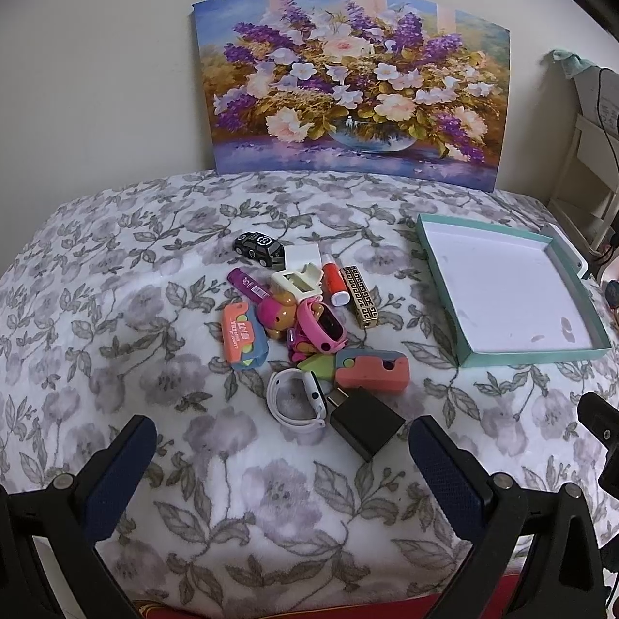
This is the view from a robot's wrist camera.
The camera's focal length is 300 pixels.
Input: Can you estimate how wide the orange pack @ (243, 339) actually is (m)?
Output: 0.04 m
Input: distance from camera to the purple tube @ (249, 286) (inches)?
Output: 13 in
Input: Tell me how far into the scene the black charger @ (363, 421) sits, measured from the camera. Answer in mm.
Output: 225 mm
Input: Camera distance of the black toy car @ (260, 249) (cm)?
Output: 36 cm
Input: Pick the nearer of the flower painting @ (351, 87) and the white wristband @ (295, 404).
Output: the white wristband
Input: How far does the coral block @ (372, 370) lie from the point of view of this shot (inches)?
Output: 10 in
